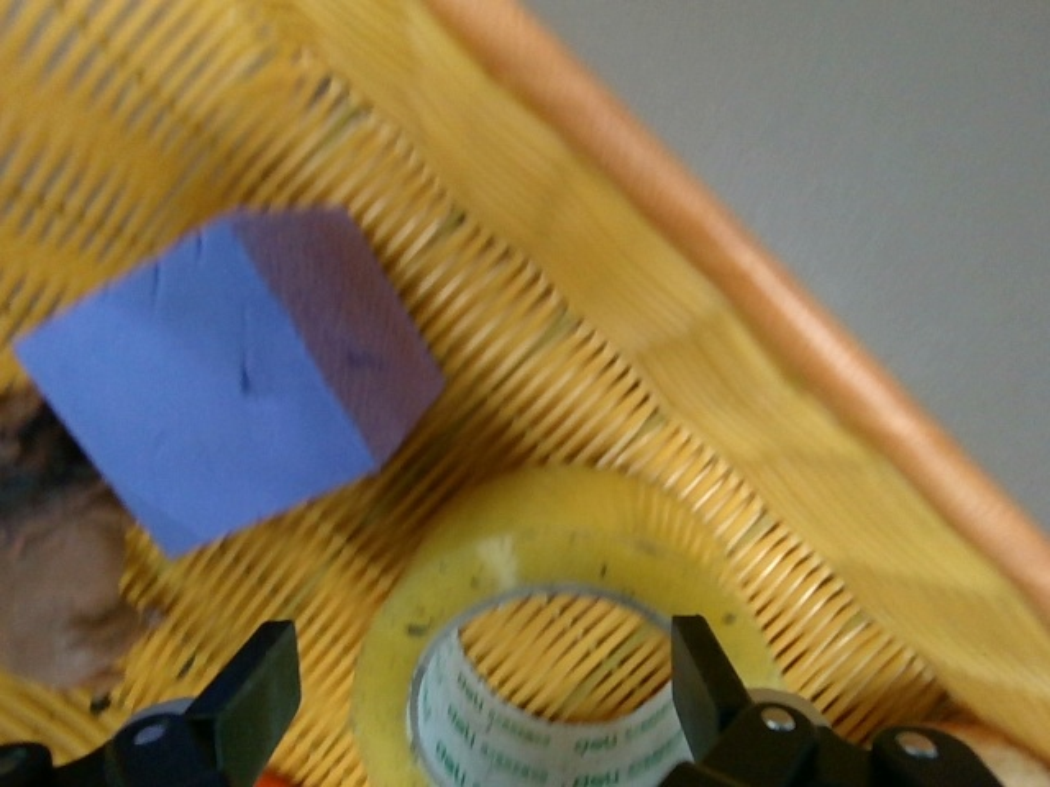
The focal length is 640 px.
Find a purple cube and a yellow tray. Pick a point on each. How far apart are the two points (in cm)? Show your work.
Purple cube: at (215, 386), depth: about 13.0 cm
Yellow tray: at (691, 346), depth: about 14.6 cm
Difference in the image plane: about 10.2 cm
Depth difference = 14.6 - 13.0 = 1.6 cm
Total distance = sqrt(difference in the image plane^2 + depth difference^2) = sqrt(10.2^2 + 1.6^2) = 10.3 cm
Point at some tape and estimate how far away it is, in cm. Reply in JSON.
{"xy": [560, 641], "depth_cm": 20.5}
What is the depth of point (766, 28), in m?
0.168
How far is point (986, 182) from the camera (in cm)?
17.1
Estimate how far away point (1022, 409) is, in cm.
18.3
